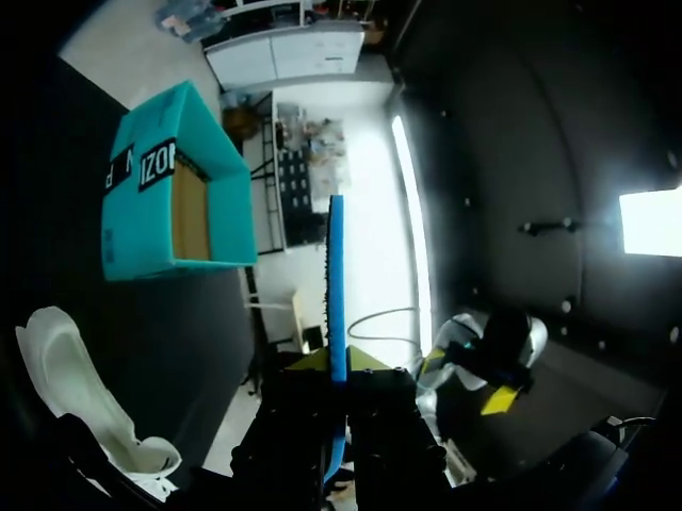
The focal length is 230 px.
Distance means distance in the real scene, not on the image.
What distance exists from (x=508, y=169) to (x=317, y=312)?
10.237ft

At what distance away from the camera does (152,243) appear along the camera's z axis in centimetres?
19.0

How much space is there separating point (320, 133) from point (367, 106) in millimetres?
993

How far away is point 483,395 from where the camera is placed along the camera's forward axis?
252.3 cm

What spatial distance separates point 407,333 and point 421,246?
1.426 m

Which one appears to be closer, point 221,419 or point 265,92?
point 221,419

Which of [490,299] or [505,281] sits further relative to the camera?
[490,299]

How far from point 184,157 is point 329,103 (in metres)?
3.410

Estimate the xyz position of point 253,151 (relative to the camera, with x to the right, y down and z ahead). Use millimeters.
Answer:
(-1364, -1682, 2940)

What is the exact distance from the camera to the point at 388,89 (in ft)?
8.778

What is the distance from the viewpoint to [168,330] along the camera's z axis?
0.333 metres

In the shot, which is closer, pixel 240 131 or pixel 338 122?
pixel 240 131

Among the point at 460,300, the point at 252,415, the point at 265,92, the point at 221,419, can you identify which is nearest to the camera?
the point at 221,419

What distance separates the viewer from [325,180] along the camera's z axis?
9.241ft

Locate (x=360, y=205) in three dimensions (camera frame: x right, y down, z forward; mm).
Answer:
(254, -796, 3121)

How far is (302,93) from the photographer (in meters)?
2.546

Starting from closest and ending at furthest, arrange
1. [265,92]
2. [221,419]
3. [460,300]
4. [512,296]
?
[221,419]
[512,296]
[265,92]
[460,300]

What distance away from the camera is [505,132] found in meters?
1.751

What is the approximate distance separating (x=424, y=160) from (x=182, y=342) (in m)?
3.426

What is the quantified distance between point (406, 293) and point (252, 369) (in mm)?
2410

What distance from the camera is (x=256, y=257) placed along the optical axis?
594 mm

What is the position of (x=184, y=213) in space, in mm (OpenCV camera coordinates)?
(-390, -120, 448)

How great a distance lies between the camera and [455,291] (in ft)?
9.990
